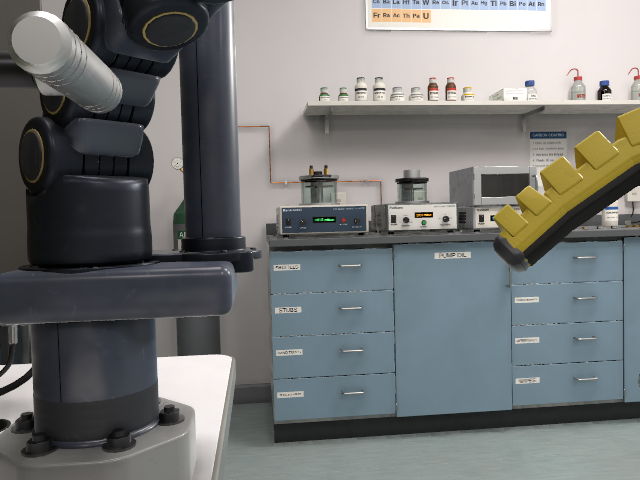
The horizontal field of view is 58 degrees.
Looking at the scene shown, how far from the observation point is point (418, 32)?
3.046 m

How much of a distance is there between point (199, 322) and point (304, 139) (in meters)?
1.074

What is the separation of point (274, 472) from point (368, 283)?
32.73 inches

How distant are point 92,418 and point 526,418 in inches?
98.72

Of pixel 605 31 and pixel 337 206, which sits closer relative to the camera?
pixel 337 206

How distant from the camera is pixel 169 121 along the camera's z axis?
2.923 meters

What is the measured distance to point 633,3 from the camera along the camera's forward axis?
10.408 ft

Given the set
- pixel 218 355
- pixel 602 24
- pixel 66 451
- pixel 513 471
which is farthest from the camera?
pixel 602 24

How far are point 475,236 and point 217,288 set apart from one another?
212.6 centimetres

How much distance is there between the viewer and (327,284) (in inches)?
94.75

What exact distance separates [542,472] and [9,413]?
199.6cm

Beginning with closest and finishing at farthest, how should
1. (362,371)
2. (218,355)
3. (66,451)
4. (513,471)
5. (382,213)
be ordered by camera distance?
1. (66,451)
2. (218,355)
3. (513,471)
4. (362,371)
5. (382,213)

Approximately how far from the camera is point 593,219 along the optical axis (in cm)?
317.8

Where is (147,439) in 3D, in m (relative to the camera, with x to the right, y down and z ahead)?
(-0.139, 0.160, 0.462)

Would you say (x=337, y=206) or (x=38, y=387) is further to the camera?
(x=337, y=206)

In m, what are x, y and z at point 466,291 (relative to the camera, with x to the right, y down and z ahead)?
(0.629, 0.221, 2.470)

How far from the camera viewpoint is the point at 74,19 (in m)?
0.414

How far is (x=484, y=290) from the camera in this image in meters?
2.479

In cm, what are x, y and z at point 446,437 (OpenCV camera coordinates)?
(54.8, 85.5, 248.9)

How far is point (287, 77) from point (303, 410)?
1.660 m

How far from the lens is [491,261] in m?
2.477

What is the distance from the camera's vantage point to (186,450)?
47.8cm

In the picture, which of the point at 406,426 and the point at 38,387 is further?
the point at 406,426
